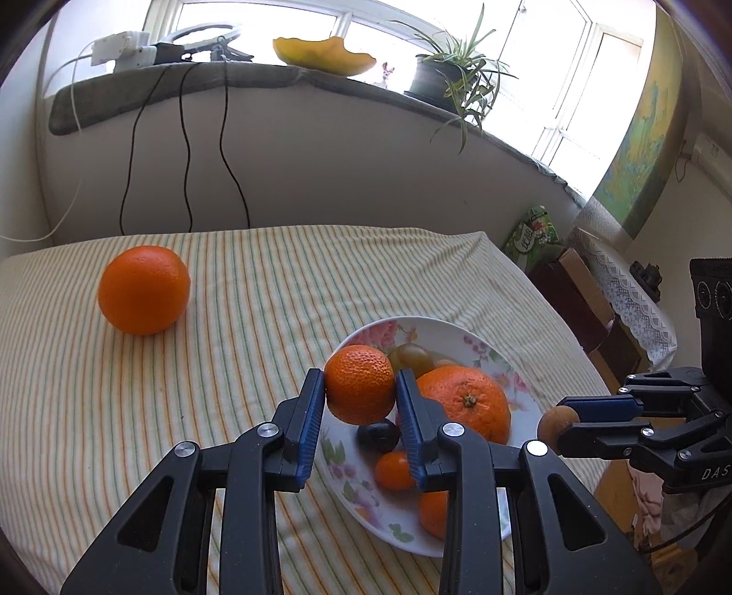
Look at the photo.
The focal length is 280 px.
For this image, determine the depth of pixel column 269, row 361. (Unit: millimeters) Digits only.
193

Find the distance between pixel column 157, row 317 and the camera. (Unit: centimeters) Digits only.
15.5

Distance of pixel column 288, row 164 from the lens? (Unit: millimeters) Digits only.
405

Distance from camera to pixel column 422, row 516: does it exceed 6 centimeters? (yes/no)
yes

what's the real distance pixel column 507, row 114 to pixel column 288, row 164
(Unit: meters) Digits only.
1.555

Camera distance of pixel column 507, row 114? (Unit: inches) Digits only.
47.6

